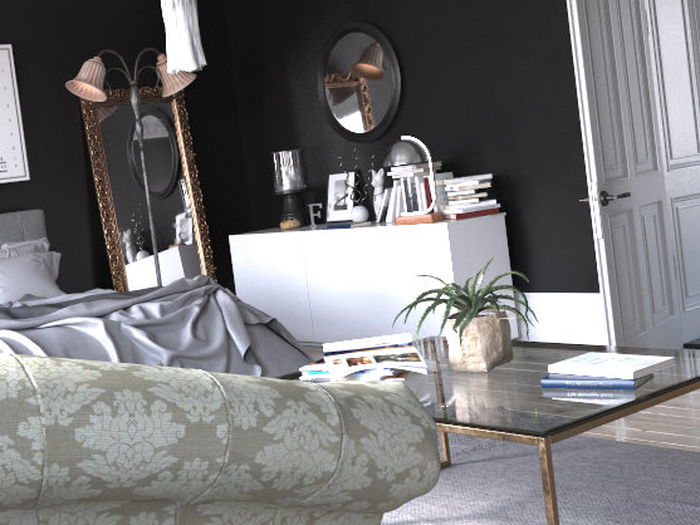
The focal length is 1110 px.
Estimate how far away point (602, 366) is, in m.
3.477
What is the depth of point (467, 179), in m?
7.453
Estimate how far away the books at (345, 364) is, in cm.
395.4
